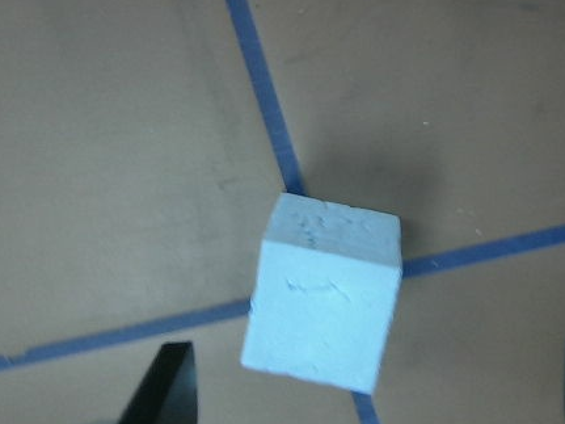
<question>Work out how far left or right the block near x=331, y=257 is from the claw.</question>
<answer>0.013 m to the left</answer>
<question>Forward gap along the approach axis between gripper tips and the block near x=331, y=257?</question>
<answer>about 0.084 m</answer>
